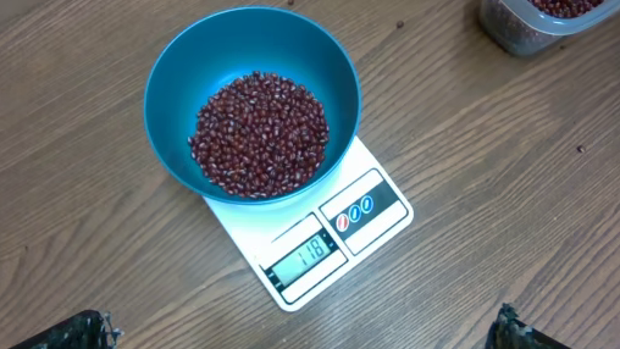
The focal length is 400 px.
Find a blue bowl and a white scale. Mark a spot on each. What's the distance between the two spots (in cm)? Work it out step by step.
Blue bowl: at (247, 39), depth: about 34.8 cm
White scale: at (306, 236), depth: about 35.9 cm
Difference across the image: about 18.2 cm
Depth difference = 35.9 - 34.8 = 1.1 cm
Distance = sqrt(difference across the image^2 + depth difference^2) = sqrt(18.2^2 + 1.1^2) = 18.2 cm
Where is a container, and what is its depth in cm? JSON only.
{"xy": [526, 29], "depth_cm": 38.0}
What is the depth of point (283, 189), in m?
0.34
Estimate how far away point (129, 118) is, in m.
0.41
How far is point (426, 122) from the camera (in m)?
0.41
